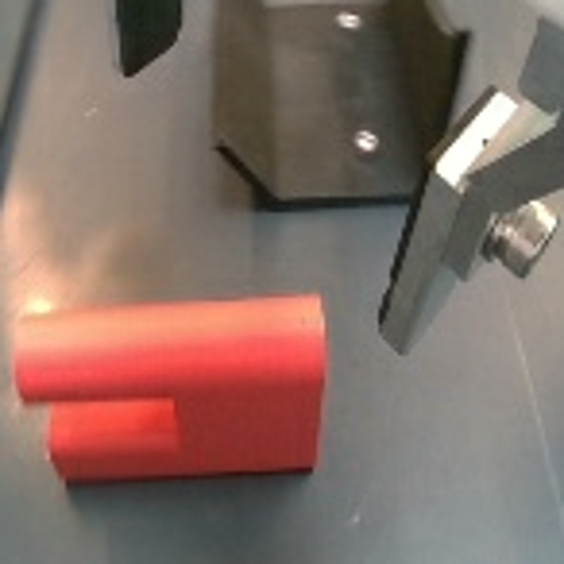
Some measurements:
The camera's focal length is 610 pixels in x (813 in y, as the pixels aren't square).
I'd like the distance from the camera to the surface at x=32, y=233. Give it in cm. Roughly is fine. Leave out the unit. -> 29
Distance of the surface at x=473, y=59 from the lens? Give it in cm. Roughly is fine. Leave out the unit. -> 36
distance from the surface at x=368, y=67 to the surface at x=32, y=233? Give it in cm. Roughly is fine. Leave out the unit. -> 19
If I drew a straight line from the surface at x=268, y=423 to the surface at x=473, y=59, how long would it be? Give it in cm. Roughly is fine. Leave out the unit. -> 23
